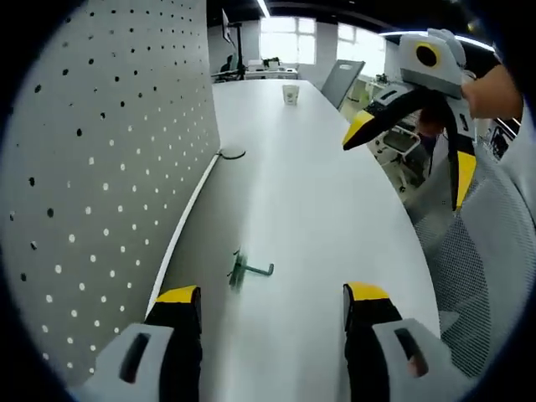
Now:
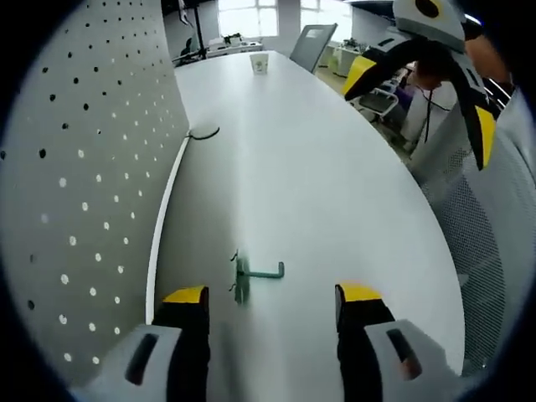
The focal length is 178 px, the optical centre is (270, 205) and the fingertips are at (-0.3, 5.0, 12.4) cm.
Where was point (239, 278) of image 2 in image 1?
[237, 268]
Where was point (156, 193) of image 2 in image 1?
[178, 204]
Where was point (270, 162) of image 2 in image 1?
[283, 188]
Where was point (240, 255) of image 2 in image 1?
[241, 253]
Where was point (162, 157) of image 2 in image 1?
[189, 167]
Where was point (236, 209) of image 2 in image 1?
[246, 219]
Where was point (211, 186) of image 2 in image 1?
[230, 199]
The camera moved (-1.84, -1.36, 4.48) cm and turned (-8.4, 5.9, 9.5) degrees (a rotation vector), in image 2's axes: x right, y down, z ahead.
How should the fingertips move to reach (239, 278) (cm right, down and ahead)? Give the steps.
Match in image 1: (237, 268)
Lens distortion: small
Without the rotation = (237, 268) rotated by (8.4, -5.9, -9.5) degrees = (228, 247)
Disparity in y = 247 - 278 = -31 px
Pixels from centre = 247 - 205 = 42 px
Depth = (focal length × move down - pixels from centre × move ahead) / disparity = (178 × (-1.36) - 42 × 4.48) / (-31) = (-242.08 - 188.16) / (-31) = -430.24 / (-31) = 13.9 cm
Right of the camera ≈ -2.6 cm
Down from the camera ≈ 6.2 cm
From the fingertips = (right, down, depth) - fingertips = (-2.6, 6.2, 13.9) - (-0.3, 5.0, 12.4) = (-2.3, 1.2, 1.5) cm
Would the fingertips close on that exact spot? maybe
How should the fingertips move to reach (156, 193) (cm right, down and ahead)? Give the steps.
Match in image 1: (178, 204)
Lens distortion: too large to triangulate
Estimated depth ≈ 17.2 cm
Right of the camera ≈ -13.1 cm
Down from the camera ≈ -1.4 cm
From the fingertips = (right, down, depth) - fingertips = (-13.1, -1.4, 17.2) - (-0.3, 5.0, 12.4) = (-12.8, -6.4, 4.8) cm
Would the fingertips close on that exact spot? no
